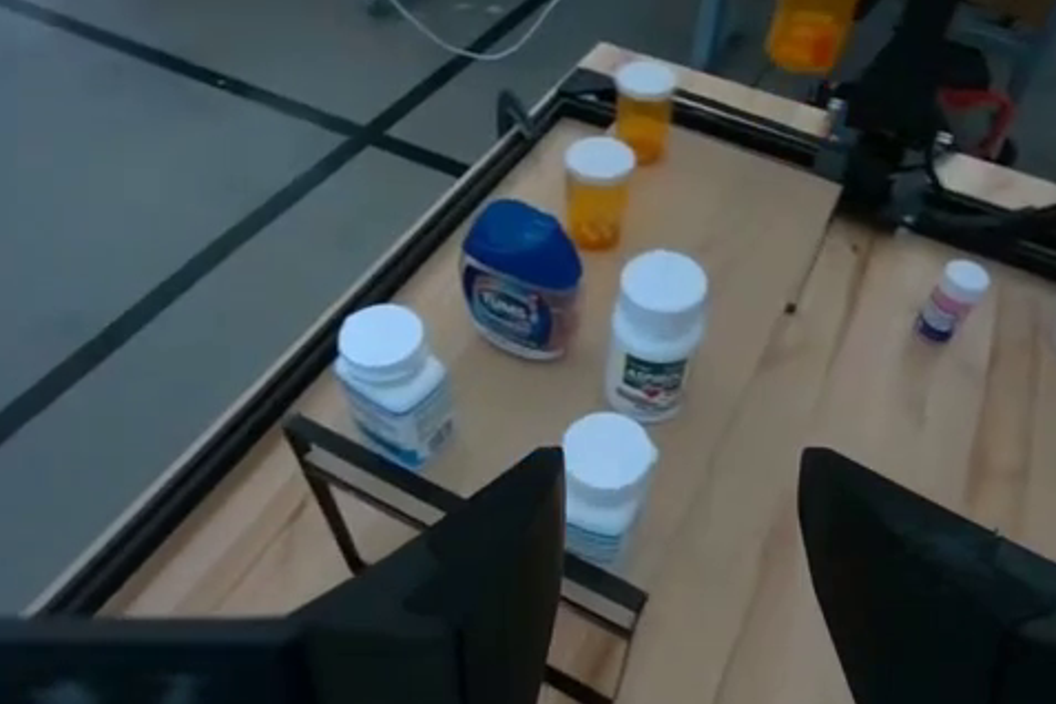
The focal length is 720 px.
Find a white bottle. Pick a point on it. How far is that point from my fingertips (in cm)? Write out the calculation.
Where the fingertips would meet: pixel (691, 486), depth ≈ 11.0 cm
White bottle: pixel (390, 373), depth ≈ 33.0 cm
Forward = object depth − fingertip depth = 33.0 − 11.0 = 22.0 cm
Right of the fingertips ≈ -11.8 cm
Down from the fingertips ≈ -1.4 cm
Total distance = √(forward² + right² + down²) = √(22.0² + (-11.8)² + (-1.4)²) = 25.0 cm
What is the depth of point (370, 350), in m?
0.33
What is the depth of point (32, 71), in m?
2.21
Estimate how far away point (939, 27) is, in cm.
64.0
